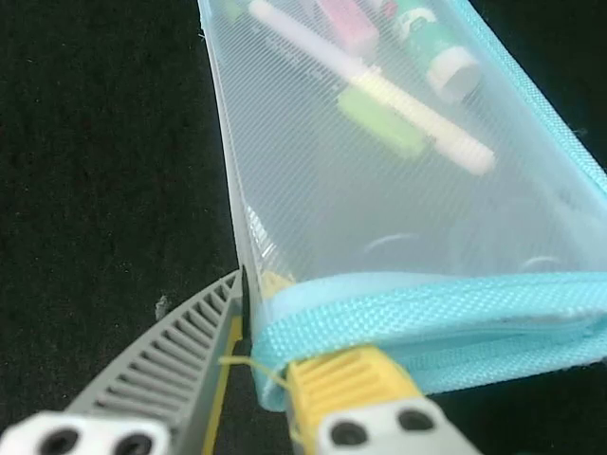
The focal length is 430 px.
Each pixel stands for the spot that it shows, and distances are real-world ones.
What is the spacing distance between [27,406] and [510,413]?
251mm

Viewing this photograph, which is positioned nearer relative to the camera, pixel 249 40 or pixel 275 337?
pixel 275 337

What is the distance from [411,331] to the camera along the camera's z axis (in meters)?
0.099

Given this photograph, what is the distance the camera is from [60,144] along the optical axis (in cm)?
22.6

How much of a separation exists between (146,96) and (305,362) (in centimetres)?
18.2

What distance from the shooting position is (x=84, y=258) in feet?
0.738

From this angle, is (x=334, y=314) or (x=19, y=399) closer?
(x=334, y=314)

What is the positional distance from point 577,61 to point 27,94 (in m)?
0.292

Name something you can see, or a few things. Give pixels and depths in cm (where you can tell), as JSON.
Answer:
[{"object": "light-blue mesh pouch", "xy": [397, 209]}, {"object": "green capped tube", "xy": [438, 55], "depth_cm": 20.8}]

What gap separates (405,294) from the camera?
4.04 inches

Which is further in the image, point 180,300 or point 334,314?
point 180,300

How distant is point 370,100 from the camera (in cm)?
20.4

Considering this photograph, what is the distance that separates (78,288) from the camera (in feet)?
0.737

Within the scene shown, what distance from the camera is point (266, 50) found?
8.43 inches

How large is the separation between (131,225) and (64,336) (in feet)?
0.220

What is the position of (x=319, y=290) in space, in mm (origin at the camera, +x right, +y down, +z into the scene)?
(6, 17, 105)

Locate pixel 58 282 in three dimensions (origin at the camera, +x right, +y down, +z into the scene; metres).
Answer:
(-0.122, 0.032, 0.224)

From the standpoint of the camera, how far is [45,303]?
22.4 cm
